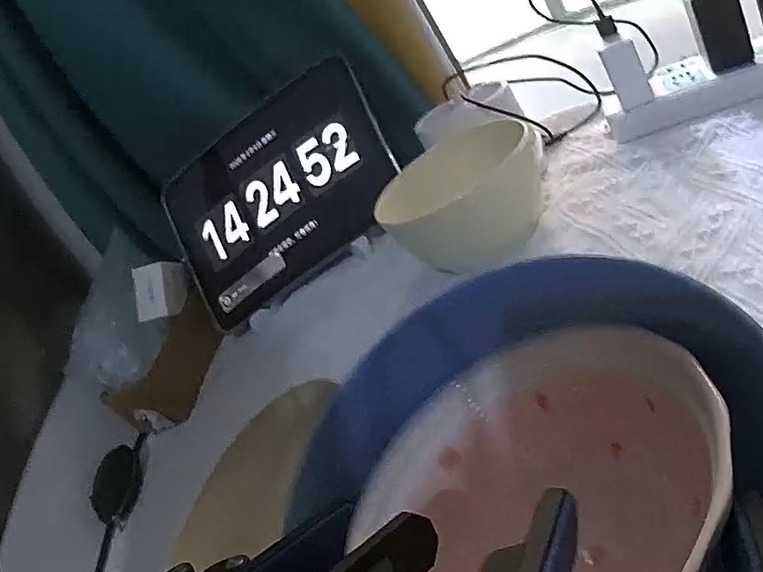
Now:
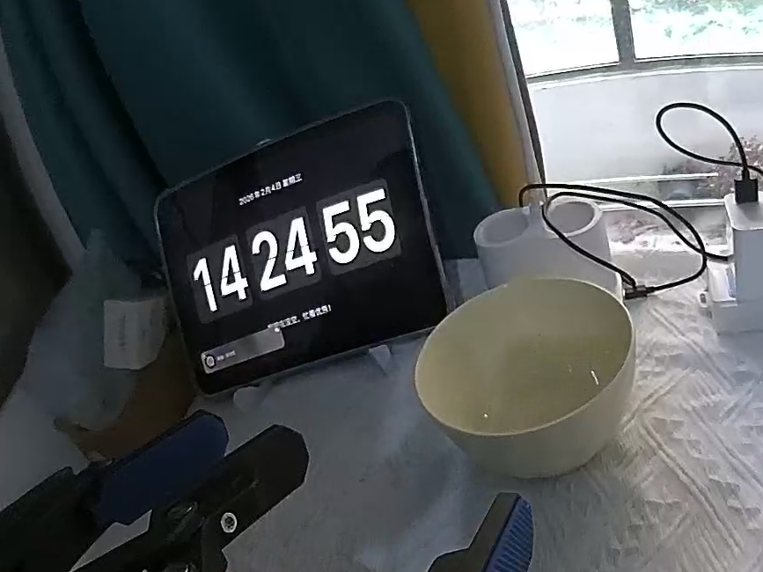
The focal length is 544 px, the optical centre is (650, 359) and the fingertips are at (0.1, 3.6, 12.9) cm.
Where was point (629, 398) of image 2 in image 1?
[544, 194]
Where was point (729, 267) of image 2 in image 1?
[616, 94]
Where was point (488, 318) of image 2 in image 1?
[429, 170]
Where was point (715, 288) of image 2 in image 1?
[610, 113]
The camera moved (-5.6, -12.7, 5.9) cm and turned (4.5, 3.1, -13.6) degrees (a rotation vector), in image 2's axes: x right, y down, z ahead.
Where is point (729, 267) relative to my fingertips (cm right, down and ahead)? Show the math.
Same point in image 1: (616, 94)
Lens distortion: too large to triangulate
Depth ≈ 36.9 cm
Right of the camera ≈ 5.5 cm
Down from the camera ≈ -6.3 cm
Offset = (right, down, depth) - fingertips = (5.5, -6.3, 36.9) - (0.1, 3.6, 12.9) = (5.4, -9.9, 24.0) cm
Between the fingers? no
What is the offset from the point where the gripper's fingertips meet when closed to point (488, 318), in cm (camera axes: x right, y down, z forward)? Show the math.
Same point in image 1: (429, 170)
Lens distortion: too large to triangulate
Depth ≈ 31.5 cm
Right of the camera ≈ -9.7 cm
Down from the camera ≈ -2.5 cm
Offset = (right, down, depth) - fingertips = (-9.7, -2.5, 31.5) - (0.1, 3.6, 12.9) = (-9.8, -6.1, 18.6) cm
Between the fingers? no
